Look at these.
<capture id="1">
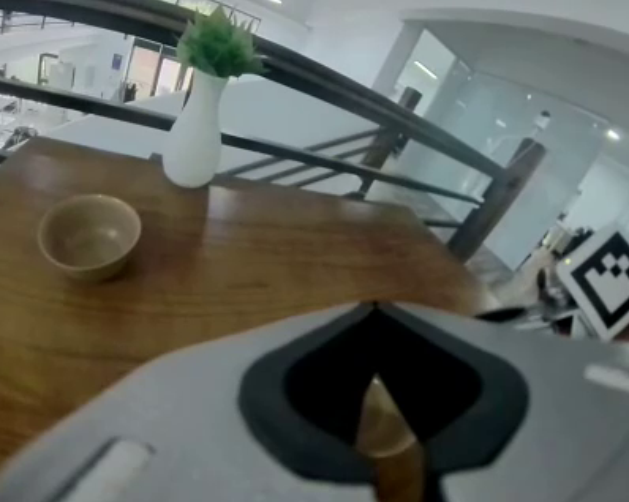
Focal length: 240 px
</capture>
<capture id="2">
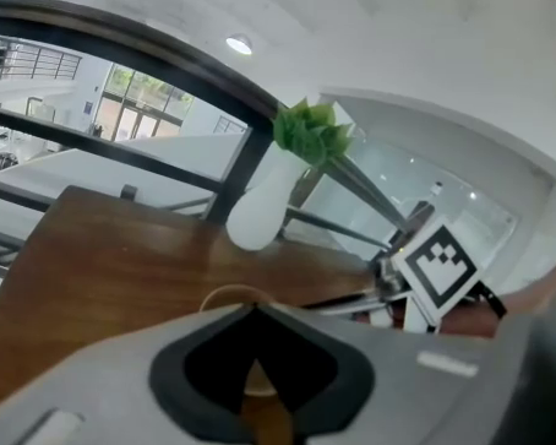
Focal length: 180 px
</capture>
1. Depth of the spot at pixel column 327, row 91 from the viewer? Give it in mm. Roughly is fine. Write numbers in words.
Two thousand six hundred seventy-two millimetres.
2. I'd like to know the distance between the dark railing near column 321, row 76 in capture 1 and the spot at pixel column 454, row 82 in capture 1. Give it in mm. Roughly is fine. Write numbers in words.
Four thousand one hundred ninety millimetres.
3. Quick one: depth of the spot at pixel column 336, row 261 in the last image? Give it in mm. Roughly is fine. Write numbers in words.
Six hundred six millimetres.
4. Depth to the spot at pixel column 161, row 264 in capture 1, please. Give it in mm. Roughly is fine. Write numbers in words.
Three hundred six millimetres.
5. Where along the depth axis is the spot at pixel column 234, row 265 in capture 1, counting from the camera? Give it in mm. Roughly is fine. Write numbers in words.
Three hundred fifty-three millimetres.
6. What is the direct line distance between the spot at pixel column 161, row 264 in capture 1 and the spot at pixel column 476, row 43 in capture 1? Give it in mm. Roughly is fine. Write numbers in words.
Four thousand seven hundred ten millimetres.
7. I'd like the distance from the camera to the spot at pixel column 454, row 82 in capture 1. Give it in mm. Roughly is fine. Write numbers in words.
Two thousand nine hundred twenty-nine millimetres.
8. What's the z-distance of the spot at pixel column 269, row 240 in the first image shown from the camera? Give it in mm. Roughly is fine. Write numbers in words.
Four hundred fifteen millimetres.
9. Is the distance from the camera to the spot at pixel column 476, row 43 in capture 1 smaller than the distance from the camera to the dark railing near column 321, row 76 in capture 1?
No.
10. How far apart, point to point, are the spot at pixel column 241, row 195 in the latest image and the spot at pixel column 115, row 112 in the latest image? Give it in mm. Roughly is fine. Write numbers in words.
Seven thousand nine hundred twenty-five millimetres.
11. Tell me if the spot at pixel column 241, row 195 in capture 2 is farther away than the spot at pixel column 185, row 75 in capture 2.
Yes.
